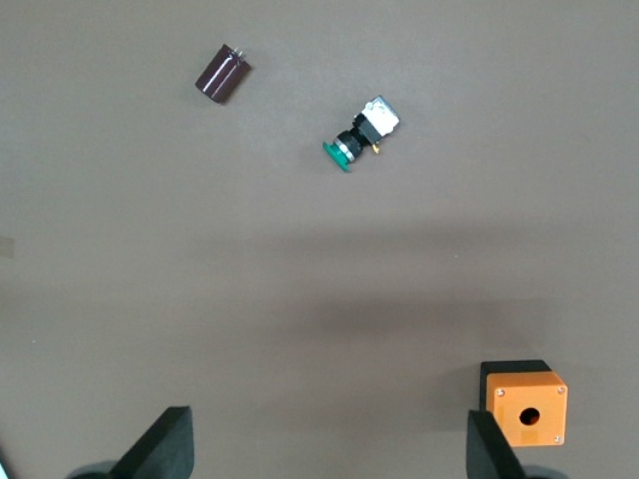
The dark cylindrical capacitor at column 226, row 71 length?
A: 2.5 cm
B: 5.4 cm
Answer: B
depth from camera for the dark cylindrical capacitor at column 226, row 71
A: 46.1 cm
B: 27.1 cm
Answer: A
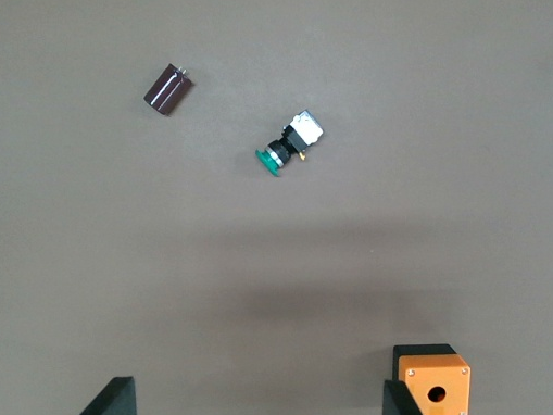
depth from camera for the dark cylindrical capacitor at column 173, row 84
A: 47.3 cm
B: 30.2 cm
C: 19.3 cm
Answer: A
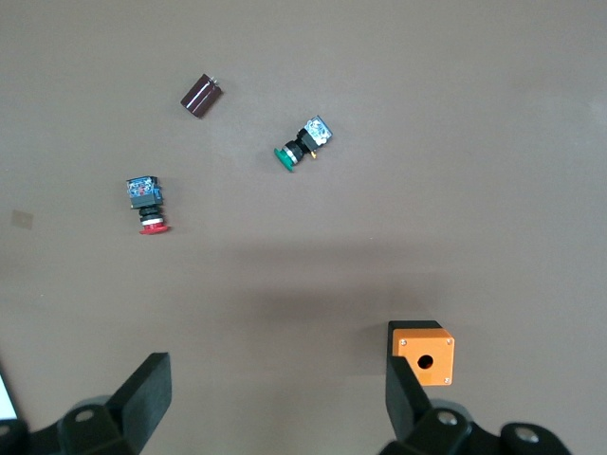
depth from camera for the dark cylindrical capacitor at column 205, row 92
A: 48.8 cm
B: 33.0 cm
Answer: A
